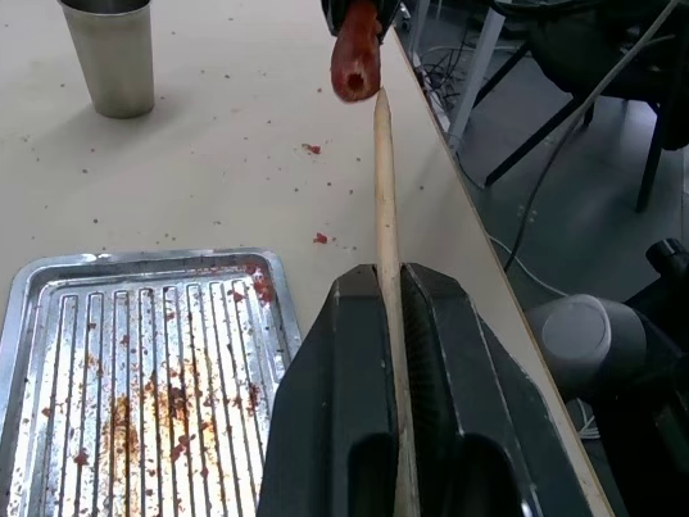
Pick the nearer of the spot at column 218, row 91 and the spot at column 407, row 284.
The spot at column 407, row 284.
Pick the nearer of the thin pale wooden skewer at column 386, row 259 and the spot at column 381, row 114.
The thin pale wooden skewer at column 386, row 259.
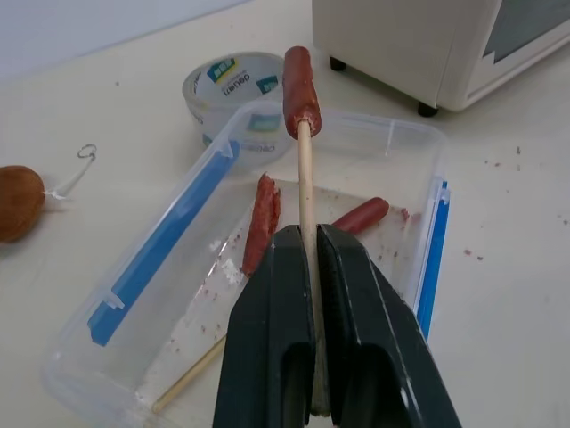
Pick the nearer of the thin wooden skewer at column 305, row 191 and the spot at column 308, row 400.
The spot at column 308, row 400.
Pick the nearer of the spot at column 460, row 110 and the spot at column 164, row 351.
The spot at column 164, row 351.
